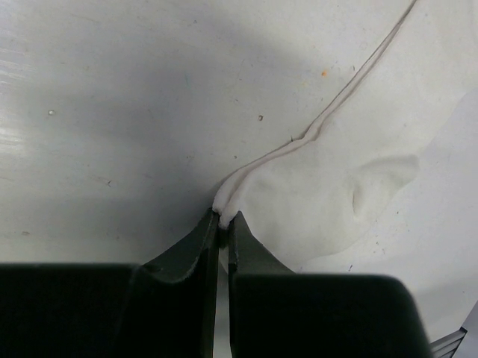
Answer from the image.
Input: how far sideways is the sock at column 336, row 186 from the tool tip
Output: right by 69 mm
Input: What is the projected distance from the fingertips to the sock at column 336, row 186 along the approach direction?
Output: 37 mm
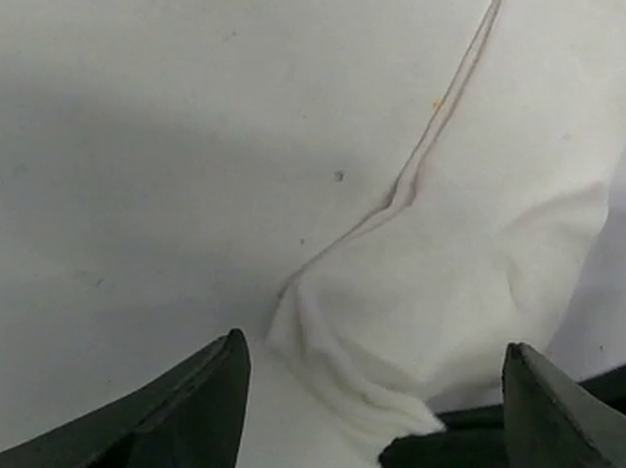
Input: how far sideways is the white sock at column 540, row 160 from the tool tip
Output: right by 58 mm
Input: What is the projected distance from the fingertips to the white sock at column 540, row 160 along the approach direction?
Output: 126 mm
